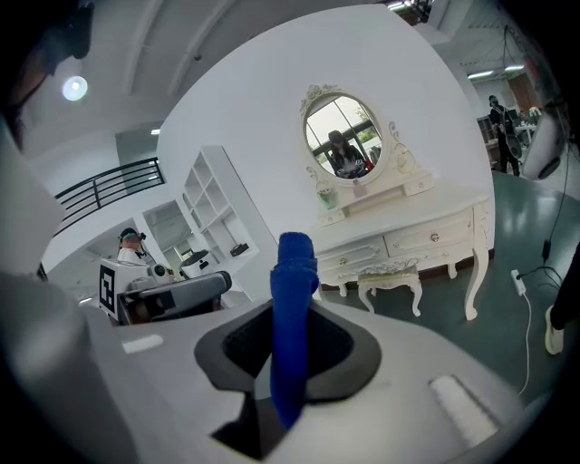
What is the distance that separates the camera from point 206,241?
1.753 meters

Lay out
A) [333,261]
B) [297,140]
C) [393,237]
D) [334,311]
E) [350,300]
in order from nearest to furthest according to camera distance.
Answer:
[334,311], [393,237], [333,261], [297,140], [350,300]

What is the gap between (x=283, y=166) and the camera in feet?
3.311

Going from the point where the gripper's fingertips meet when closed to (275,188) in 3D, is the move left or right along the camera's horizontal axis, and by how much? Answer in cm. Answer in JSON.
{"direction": "left", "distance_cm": 12.3}

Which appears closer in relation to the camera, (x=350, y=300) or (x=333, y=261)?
(x=333, y=261)

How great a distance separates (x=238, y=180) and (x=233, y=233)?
748 millimetres

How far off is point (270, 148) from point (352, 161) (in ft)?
2.073

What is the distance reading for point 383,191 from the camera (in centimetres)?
64.5

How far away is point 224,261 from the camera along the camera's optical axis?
1745 mm

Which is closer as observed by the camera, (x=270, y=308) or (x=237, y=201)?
(x=270, y=308)

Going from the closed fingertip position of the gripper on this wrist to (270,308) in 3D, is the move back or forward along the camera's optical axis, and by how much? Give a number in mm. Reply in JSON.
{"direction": "back", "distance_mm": 23}

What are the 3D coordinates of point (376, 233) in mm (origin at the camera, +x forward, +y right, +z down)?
(495, 346, 8)

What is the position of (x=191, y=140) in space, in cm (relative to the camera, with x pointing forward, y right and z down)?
(136.7, -128.8, -119.6)

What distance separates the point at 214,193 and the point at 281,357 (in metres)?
1.555

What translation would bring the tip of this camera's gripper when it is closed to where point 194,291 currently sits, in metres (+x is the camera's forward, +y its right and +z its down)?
(0.008, -0.089, 0.007)

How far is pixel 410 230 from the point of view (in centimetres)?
42.6

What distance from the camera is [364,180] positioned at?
29.82 inches

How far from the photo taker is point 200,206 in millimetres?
1536

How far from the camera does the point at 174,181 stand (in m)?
2.039

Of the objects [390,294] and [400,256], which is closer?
[400,256]

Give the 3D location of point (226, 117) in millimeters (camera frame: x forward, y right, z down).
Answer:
(1012, -610, -1087)

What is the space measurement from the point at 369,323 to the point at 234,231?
182.6 centimetres

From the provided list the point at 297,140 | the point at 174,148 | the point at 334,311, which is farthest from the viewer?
the point at 174,148

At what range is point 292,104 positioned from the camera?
738 mm

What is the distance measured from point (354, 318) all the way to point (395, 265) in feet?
2.061

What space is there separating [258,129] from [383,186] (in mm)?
1015

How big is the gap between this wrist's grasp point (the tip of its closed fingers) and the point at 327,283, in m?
0.669
